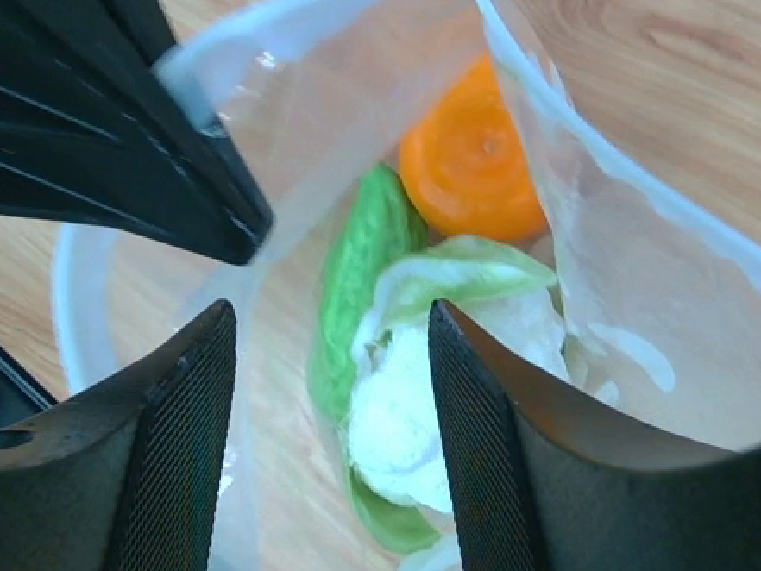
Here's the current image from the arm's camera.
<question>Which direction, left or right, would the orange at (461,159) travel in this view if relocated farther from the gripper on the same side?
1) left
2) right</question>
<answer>2</answer>
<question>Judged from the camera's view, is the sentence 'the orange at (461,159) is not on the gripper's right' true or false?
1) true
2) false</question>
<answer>2</answer>
